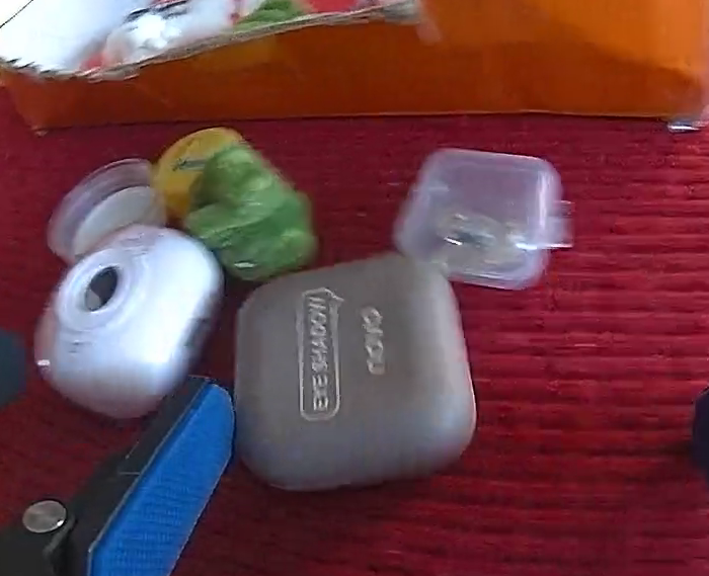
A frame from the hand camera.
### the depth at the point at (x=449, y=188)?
0.151m

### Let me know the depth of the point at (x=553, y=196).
0.145m

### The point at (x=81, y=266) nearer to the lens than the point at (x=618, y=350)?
no

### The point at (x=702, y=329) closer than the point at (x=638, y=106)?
yes

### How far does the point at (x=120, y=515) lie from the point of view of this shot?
0.079m

